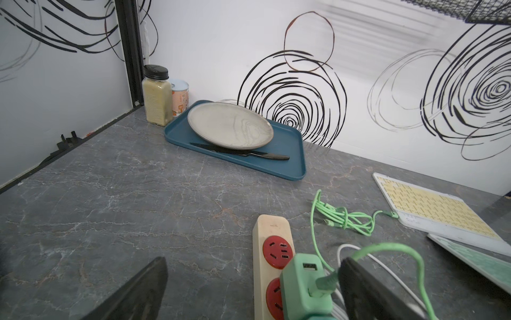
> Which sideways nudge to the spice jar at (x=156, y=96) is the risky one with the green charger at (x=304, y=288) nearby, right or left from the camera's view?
right
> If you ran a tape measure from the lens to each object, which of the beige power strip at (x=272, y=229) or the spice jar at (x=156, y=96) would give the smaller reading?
the beige power strip
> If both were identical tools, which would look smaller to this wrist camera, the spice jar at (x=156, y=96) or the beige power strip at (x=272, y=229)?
the spice jar
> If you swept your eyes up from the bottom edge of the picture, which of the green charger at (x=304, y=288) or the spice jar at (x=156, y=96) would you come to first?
the green charger
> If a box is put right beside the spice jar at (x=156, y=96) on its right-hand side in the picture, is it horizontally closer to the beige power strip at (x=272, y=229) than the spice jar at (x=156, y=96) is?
yes
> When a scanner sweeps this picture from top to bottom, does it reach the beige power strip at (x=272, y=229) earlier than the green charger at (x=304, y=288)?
yes
